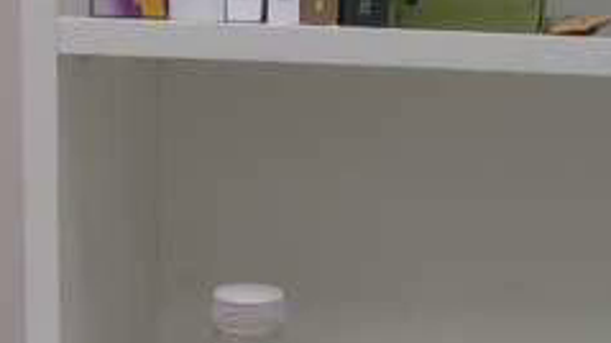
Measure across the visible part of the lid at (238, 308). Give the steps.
True span ≈ 3.8 cm
Opposite edges: (213, 308), (285, 308)
Span in pixels = 285 - 213 = 72 px
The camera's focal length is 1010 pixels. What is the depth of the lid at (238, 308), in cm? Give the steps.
Depth = focal length * true span / span in pixels = 1010 * 3.8 / 72 = 53.3 cm
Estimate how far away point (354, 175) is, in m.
0.74
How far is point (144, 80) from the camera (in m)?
0.69
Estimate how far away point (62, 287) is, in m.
0.52
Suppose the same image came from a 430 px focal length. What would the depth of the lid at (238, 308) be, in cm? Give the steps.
Depth = focal length * true span / span in pixels = 430 * 3.8 / 72 = 22.7 cm
